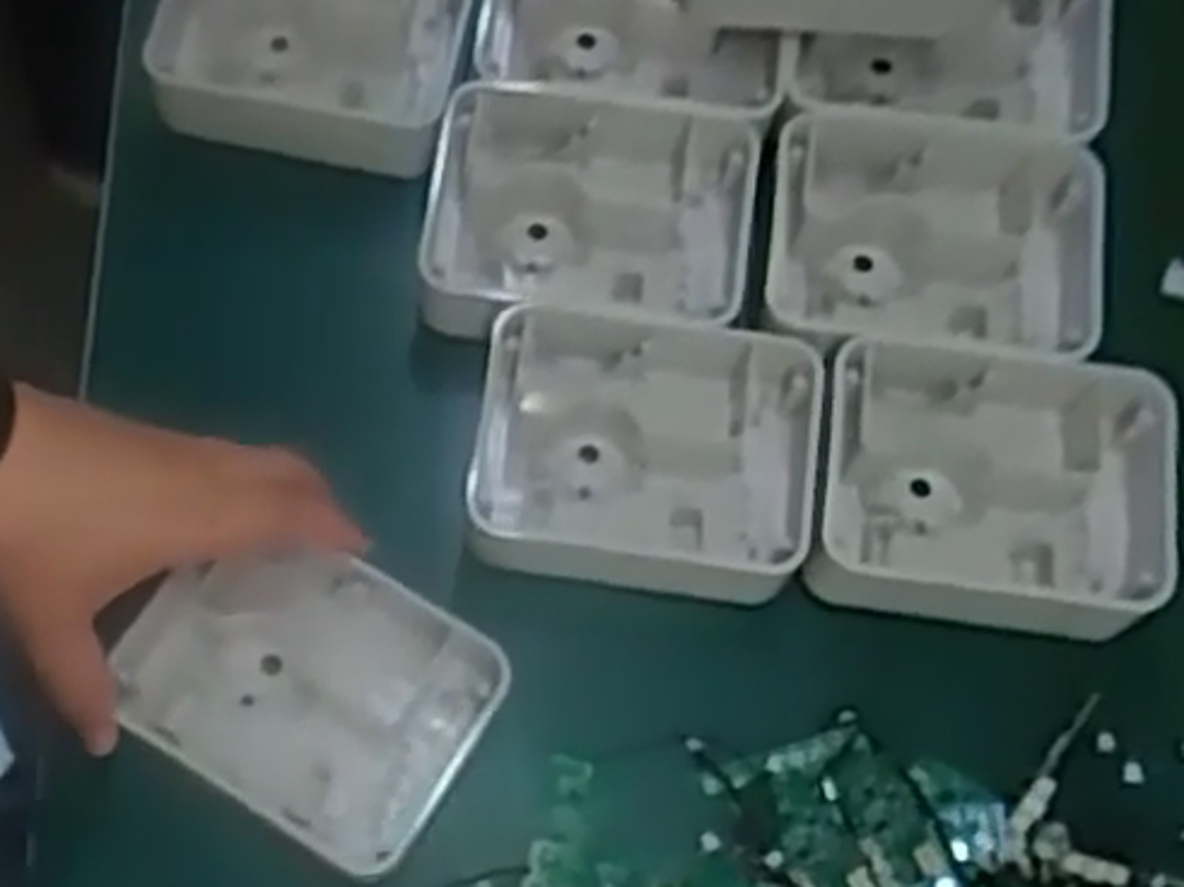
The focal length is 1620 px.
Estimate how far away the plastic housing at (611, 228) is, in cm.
65.8
